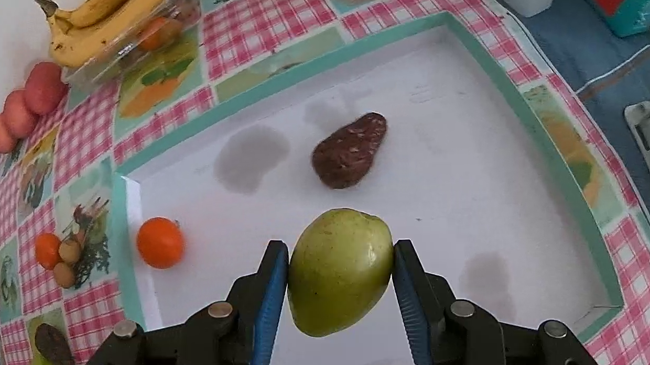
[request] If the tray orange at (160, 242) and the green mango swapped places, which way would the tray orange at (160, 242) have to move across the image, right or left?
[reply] right
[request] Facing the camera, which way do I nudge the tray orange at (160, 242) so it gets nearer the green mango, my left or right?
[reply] left
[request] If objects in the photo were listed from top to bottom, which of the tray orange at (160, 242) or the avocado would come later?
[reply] the tray orange
